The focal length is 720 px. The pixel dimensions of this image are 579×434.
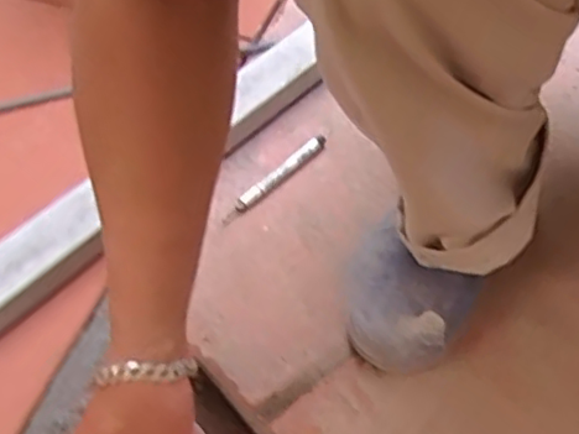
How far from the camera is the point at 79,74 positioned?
1.167ft

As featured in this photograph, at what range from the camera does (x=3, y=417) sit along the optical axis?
521mm

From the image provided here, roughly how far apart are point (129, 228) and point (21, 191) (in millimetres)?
460

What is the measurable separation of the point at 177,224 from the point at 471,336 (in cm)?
24.0

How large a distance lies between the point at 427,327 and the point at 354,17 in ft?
0.953

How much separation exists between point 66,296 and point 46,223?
59 millimetres

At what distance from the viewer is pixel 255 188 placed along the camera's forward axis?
2.031 ft

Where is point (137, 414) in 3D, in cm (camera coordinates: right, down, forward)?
(-8.7, 11.5, 41.6)

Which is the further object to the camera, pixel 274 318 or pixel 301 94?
pixel 301 94

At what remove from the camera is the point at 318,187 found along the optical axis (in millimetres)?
630

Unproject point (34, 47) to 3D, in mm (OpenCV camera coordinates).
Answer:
(-368, -244, 1051)

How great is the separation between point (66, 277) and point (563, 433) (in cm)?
37.3

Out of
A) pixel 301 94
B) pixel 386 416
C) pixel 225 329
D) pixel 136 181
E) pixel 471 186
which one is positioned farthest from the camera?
pixel 301 94

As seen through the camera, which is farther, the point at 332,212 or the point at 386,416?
the point at 332,212

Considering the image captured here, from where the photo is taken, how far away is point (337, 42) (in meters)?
0.277

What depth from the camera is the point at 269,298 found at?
21.65 inches

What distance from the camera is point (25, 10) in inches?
40.66

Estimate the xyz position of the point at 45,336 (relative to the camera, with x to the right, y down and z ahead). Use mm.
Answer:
(-182, 90, 540)

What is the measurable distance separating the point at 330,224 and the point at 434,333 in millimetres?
145

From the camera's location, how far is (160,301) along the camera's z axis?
415 mm

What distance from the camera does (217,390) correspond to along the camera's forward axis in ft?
1.647

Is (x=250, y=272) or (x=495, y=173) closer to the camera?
(x=495, y=173)

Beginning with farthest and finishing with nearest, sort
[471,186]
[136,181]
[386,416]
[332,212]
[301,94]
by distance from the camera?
[301,94]
[332,212]
[386,416]
[471,186]
[136,181]
